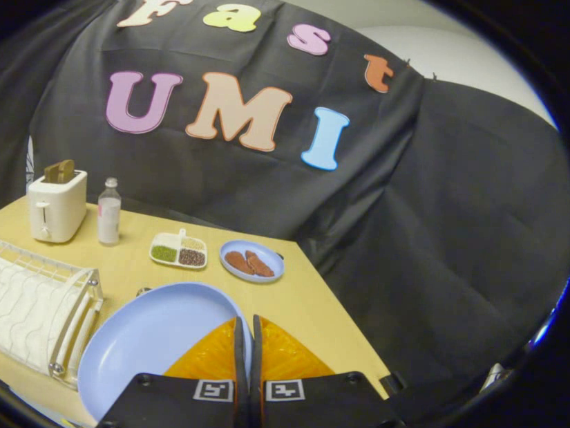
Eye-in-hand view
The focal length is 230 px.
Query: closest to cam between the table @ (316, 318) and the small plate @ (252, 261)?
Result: The table, by the look of it.
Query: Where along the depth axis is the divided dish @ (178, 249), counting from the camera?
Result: About 54.1 centimetres.
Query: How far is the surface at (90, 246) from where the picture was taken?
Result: Somewhere near 41.4 centimetres.
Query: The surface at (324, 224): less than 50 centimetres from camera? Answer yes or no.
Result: no
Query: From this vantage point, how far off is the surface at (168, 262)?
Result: I'd say 48.0 centimetres.
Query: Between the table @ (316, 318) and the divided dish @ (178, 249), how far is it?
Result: They're about 40.3 centimetres apart.
